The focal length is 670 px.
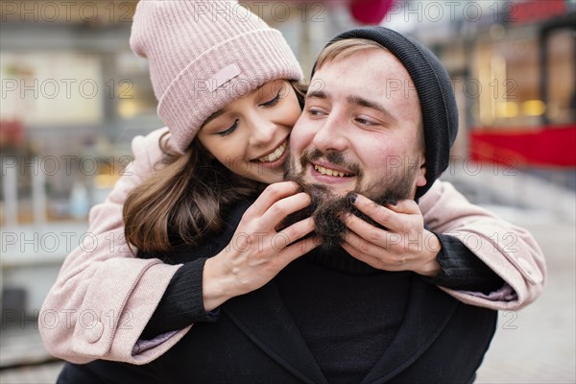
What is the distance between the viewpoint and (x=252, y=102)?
84.0 inches

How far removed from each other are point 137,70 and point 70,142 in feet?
4.04

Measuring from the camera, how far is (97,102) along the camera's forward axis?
28.0 feet

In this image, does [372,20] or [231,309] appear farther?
[372,20]

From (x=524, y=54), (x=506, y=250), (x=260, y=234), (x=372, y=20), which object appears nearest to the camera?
(x=260, y=234)

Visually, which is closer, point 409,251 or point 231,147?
point 409,251

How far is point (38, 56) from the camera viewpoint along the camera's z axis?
811 centimetres

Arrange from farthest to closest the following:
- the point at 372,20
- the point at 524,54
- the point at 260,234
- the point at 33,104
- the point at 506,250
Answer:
1. the point at 524,54
2. the point at 33,104
3. the point at 372,20
4. the point at 506,250
5. the point at 260,234

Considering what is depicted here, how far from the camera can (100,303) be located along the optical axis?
5.72 ft

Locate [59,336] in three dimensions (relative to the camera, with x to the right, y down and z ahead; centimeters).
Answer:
(-65, 41, 188)

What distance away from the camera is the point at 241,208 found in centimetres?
206

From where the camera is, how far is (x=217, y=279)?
1769mm

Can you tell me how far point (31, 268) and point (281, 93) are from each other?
205 inches

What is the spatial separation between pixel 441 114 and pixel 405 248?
0.42 metres

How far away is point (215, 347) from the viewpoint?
1822 millimetres

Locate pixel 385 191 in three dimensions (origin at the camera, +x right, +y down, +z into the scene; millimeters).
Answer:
(263, -1, 1801)

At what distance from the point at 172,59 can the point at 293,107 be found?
0.43 m

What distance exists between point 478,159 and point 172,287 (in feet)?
38.9

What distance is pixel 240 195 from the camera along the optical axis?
2.13m

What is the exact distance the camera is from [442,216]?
2.32m

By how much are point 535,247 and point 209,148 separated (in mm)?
1133

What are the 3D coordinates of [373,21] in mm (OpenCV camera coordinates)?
(856, -1698, 6641)

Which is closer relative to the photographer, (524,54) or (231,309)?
(231,309)
